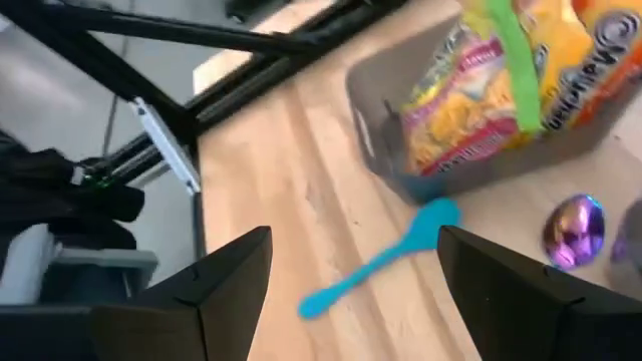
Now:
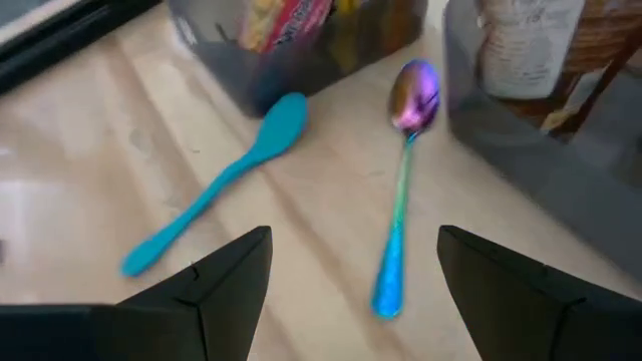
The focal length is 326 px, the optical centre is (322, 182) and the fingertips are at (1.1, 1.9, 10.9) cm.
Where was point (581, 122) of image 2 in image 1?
out of view
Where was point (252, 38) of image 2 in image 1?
[419, 151]
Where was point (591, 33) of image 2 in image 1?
out of view
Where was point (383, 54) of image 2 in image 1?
[547, 166]
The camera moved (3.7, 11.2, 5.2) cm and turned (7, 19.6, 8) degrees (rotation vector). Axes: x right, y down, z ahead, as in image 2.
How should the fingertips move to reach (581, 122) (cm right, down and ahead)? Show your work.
Match in image 1: out of view, so can't triangulate
Estimated depth ≈ 18.8 cm
Right of the camera ≈ 15.1 cm
Down from the camera ≈ -3.5 cm
From the fingertips = (right, down, depth) − fingertips = (15.1, -3.5, 18.8) − (1.1, 1.9, 10.9) = (14.0, -5.4, 7.9) cm
Would the fingertips close on that exact spot? no
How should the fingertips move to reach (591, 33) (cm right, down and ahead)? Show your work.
Match in image 1: out of view, so can't triangulate
Estimated depth ≈ 14.1 cm
Right of the camera ≈ 11.8 cm
Down from the camera ≈ -6.5 cm
From the fingertips = (right, down, depth) − fingertips = (11.8, -6.5, 14.1) − (1.1, 1.9, 10.9) = (10.7, -8.4, 3.2) cm
Would the fingertips close on that exact spot? no
